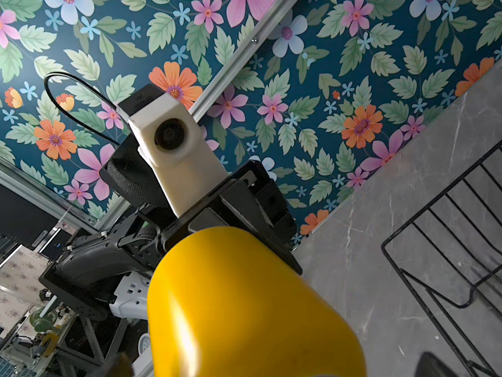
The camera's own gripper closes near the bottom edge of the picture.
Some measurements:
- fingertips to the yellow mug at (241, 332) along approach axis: 7 millimetres.
